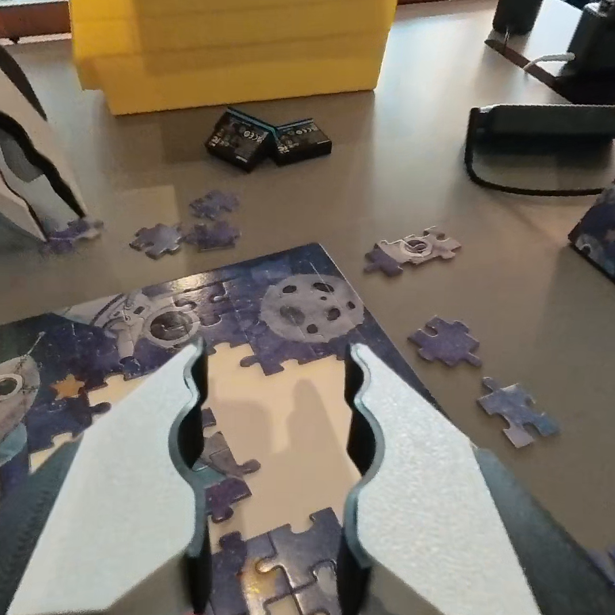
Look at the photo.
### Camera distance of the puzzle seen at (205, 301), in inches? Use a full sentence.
The puzzle seen at (205, 301) has a depth from the camera of 11.5in.

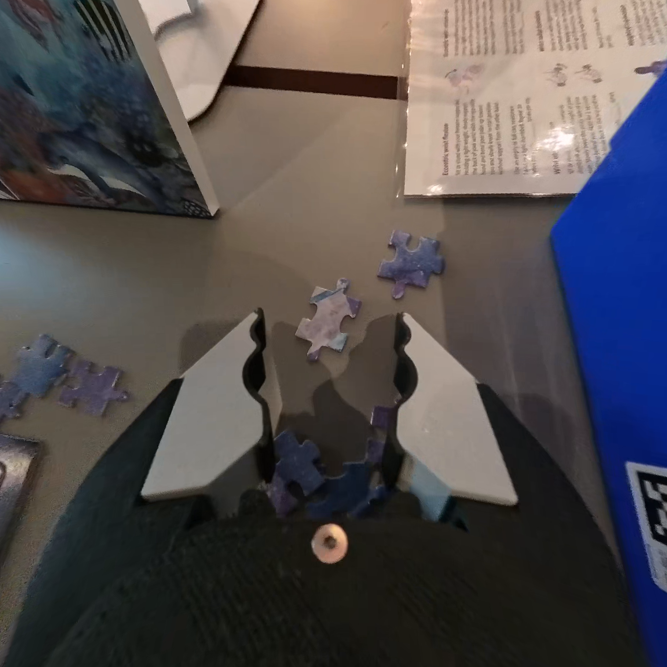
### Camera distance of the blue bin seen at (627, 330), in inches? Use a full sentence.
The blue bin seen at (627, 330) has a depth from the camera of 4.2in.

